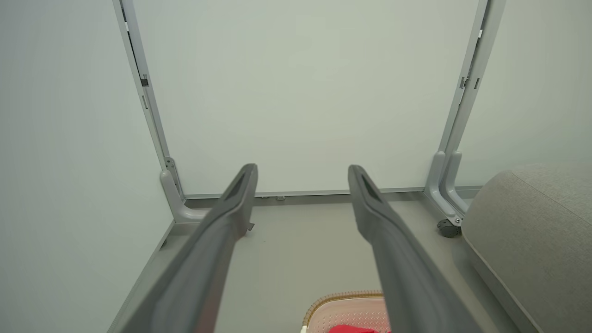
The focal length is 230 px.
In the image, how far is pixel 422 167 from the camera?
85.3 cm

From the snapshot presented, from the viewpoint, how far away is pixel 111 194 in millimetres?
460

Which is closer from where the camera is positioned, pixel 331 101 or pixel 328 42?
pixel 328 42

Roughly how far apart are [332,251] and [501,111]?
29.96 inches

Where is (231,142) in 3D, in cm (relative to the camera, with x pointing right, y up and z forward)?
(-21.5, 5.8, 75.8)

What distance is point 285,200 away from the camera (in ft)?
3.086

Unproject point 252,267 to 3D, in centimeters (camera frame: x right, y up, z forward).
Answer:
(-13.0, -32.0, 66.8)

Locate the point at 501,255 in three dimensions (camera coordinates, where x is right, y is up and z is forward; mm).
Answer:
(467, -218, 493)

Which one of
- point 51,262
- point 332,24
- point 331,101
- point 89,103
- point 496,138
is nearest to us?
point 51,262

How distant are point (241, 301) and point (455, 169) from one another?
2.822 ft

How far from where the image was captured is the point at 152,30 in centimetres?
59.4

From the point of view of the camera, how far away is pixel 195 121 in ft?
2.354

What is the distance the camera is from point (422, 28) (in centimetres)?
64.0

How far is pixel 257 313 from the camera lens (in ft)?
1.815

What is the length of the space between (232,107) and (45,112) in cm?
43.4

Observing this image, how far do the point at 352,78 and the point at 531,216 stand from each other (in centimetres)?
54.0

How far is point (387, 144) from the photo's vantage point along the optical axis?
79.9cm

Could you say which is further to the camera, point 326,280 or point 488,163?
point 488,163

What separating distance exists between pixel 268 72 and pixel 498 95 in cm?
76.8

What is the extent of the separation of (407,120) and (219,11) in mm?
659

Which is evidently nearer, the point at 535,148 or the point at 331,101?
the point at 331,101

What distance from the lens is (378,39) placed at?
25.43 inches

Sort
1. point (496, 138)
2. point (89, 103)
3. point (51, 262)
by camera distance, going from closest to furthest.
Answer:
point (51, 262) < point (89, 103) < point (496, 138)
